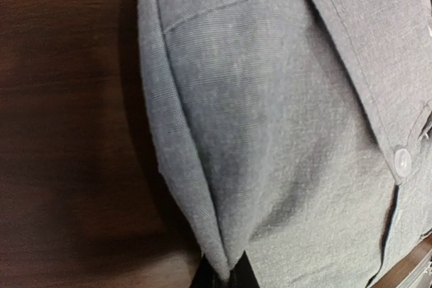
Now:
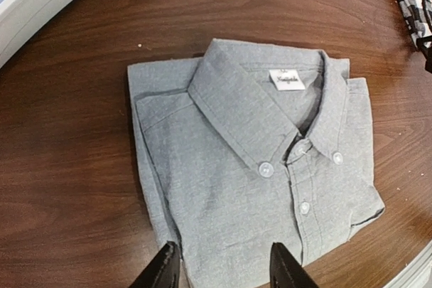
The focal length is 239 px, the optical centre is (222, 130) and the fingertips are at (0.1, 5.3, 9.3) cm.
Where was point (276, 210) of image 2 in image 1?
[369, 223]
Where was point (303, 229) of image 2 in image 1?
[389, 247]
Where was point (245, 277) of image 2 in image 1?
out of view
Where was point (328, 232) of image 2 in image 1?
[404, 248]
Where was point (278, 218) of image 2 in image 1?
[367, 234]
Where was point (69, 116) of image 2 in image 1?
out of view
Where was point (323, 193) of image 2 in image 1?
[414, 195]
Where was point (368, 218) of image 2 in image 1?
out of view
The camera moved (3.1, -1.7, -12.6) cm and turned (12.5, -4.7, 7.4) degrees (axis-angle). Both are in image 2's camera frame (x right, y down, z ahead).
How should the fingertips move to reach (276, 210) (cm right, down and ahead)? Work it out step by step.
Same point in image 1: (369, 223)
Lens distortion: too large to triangulate
Depth ≈ 20.0 cm
Right of the camera ≈ 4.8 cm
Down from the camera ≈ 7.1 cm
From the fingertips = (right, down, depth) − fingertips = (4.8, 7.1, 20.0) − (0.1, 5.3, 9.3) = (4.7, 1.8, 10.7) cm
Between the fingers? no
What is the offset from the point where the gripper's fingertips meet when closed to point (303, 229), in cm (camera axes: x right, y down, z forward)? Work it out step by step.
Same point in image 1: (389, 247)
Lens distortion: too large to triangulate
Depth ≈ 20.2 cm
Right of the camera ≈ 7.6 cm
Down from the camera ≈ 9.2 cm
From the fingertips = (right, down, depth) − fingertips = (7.6, 9.2, 20.2) − (0.1, 5.3, 9.3) = (7.5, 3.9, 10.9) cm
Between the fingers? no
